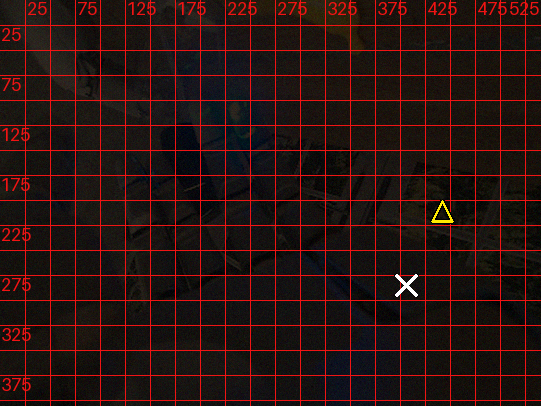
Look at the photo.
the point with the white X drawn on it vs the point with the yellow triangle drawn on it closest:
the point with the white X drawn on it
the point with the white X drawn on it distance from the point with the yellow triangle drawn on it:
526 mm
